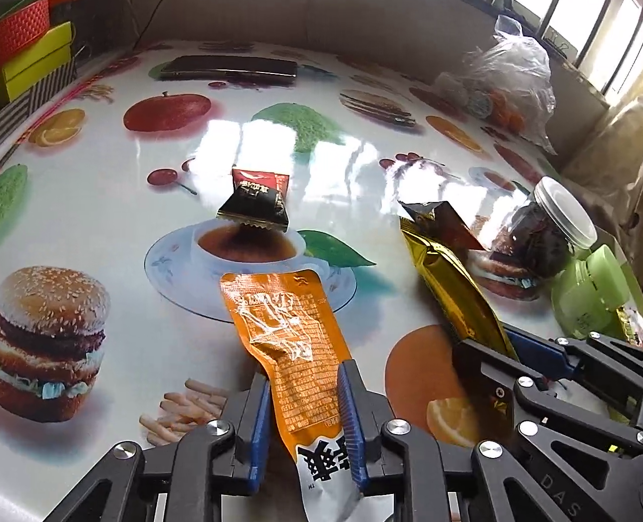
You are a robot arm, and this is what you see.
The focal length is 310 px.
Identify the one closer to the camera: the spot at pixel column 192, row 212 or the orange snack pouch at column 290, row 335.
The orange snack pouch at column 290, row 335
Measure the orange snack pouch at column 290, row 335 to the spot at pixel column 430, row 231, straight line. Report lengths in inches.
4.5in
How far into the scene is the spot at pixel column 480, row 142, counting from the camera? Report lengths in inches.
14.1in
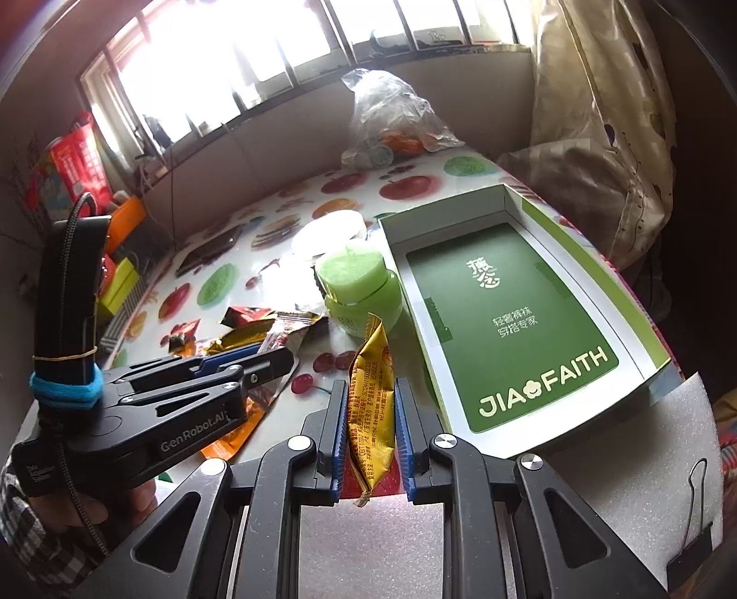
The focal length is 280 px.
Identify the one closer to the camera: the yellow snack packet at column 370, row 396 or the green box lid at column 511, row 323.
The yellow snack packet
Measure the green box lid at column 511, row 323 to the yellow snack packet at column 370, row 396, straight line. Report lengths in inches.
5.4in
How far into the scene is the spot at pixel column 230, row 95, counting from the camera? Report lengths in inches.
18.4in
